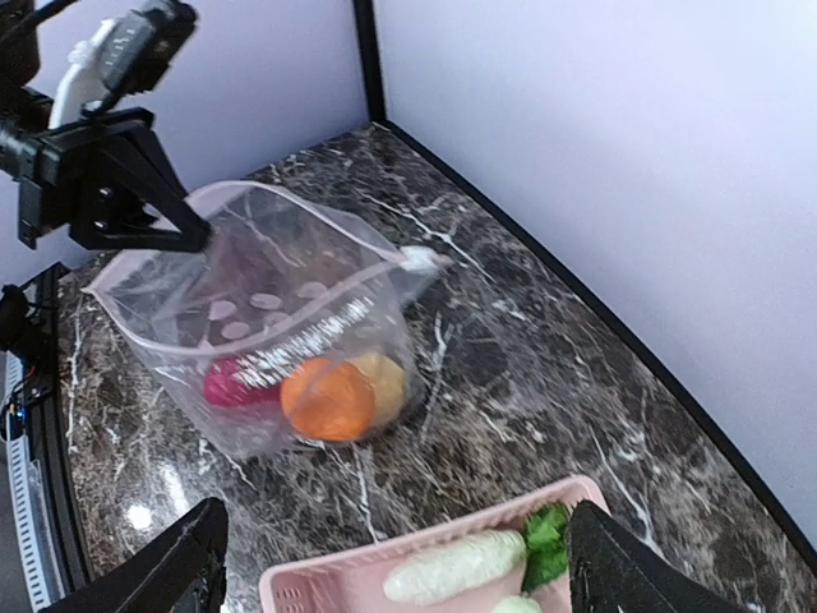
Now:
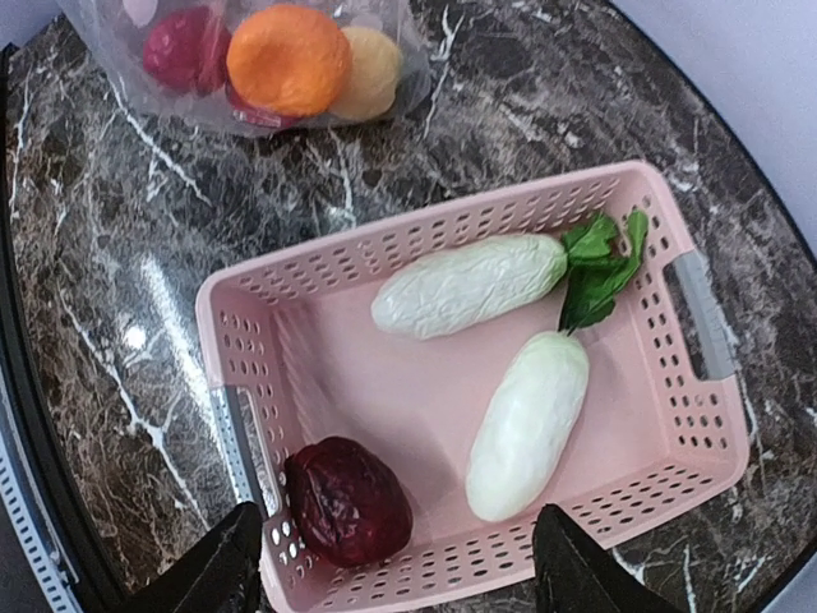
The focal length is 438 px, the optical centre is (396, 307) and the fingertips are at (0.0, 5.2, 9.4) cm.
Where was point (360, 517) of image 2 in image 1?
out of view
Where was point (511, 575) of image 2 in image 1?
out of view
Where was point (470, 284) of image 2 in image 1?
[454, 572]
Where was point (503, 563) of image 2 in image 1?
out of view
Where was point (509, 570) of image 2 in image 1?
out of view
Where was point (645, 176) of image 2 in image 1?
[583, 486]
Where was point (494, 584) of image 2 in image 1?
out of view
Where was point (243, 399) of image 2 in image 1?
out of view
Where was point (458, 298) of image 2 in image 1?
[445, 581]
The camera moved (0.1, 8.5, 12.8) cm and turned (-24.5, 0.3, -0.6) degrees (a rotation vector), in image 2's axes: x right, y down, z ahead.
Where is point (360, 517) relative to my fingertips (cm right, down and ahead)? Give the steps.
In image 1: out of view, so can't triangulate
Depth ≈ 22.4 cm
Right of the camera ≈ -2.0 cm
Down from the camera ≈ 11.6 cm
From the fingertips = (right, down, depth) - fingertips = (-2.0, 11.6, 22.4) - (0.0, 5.2, 9.4) = (-2.0, 6.4, 13.0) cm
Would closing now pinch that exact spot? no
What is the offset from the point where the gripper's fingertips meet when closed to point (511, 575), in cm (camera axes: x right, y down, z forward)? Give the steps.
In image 1: out of view, so can't triangulate
Depth ≈ 19.5 cm
Right of the camera ≈ 6.0 cm
Down from the camera ≈ 14.0 cm
From the fingertips = (right, down, depth) - fingertips = (6.0, 14.0, 19.5) - (0.0, 5.2, 9.4) = (6.0, 8.8, 10.1) cm
Would closing now pinch that exact spot? no
